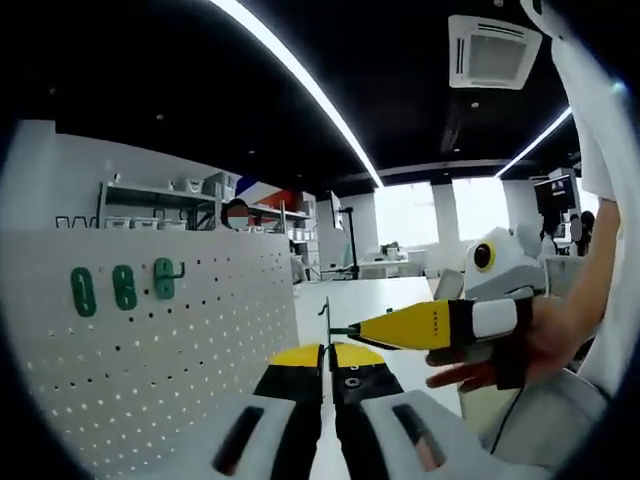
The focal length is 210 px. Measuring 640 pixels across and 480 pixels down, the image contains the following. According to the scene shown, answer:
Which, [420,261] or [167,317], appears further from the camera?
[420,261]

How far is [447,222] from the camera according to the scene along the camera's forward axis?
4.873 m

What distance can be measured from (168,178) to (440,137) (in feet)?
15.164

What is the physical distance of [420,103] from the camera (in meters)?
2.309

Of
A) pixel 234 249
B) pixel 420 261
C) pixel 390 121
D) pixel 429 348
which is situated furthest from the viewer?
pixel 420 261

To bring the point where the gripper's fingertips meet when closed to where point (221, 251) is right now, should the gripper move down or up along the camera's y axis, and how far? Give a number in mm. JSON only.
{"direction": "up", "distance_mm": 40}

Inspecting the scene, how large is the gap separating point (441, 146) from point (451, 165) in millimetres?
846

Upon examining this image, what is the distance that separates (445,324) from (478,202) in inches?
239.98

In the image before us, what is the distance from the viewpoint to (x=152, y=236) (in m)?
0.171

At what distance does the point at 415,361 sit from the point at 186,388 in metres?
0.549

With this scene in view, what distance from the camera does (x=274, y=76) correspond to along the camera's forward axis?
169.2 cm

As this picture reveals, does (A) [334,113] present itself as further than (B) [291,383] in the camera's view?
Yes

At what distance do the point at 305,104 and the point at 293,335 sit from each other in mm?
2737

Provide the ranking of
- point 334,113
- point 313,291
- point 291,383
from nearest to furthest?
point 291,383 < point 313,291 < point 334,113

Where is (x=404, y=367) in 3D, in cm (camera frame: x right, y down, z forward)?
(21.9, 33.1, 46.9)

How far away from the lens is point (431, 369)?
42.4cm

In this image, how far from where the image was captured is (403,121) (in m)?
2.825

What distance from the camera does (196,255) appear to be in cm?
22.7

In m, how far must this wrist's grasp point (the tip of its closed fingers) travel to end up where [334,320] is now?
0.862

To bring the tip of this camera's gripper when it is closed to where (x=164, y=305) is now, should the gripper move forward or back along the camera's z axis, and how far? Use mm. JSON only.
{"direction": "forward", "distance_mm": 52}

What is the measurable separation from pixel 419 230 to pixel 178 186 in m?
5.290

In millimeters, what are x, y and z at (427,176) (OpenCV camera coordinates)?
(2772, -1798, 4936)

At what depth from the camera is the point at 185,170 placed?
247.4 centimetres

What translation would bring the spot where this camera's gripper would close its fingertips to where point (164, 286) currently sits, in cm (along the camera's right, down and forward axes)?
(-16.9, -0.5, 5.4)

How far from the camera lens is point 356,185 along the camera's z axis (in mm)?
5502

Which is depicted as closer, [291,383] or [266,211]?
[291,383]

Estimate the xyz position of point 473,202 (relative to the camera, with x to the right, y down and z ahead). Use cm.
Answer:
(401.5, -111.4, 453.6)
